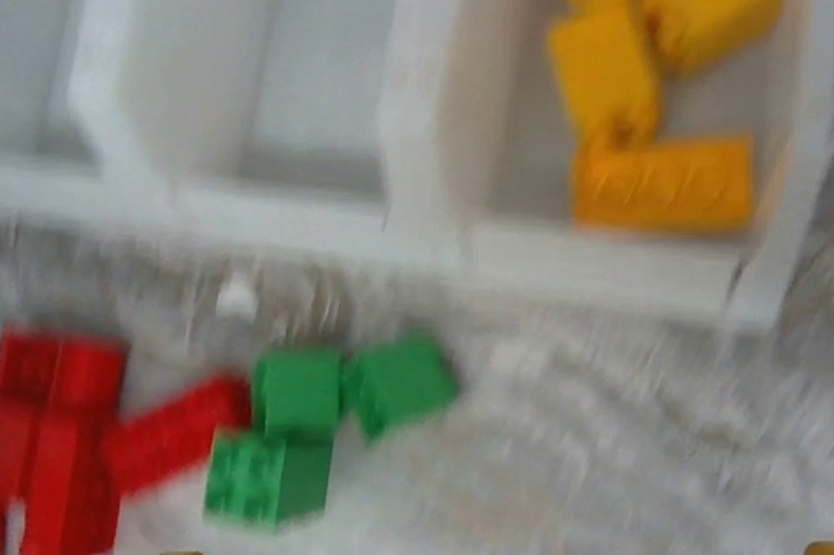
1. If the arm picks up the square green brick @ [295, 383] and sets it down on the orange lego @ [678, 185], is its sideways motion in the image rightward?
yes
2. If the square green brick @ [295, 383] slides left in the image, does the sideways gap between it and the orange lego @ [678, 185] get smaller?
no
